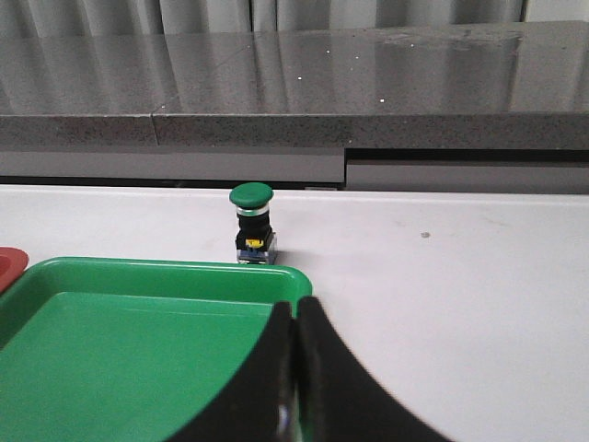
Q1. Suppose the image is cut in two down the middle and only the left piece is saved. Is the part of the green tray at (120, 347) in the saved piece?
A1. yes

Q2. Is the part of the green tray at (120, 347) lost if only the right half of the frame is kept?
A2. yes

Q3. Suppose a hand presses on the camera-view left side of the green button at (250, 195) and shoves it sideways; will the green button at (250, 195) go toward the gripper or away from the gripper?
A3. toward the gripper

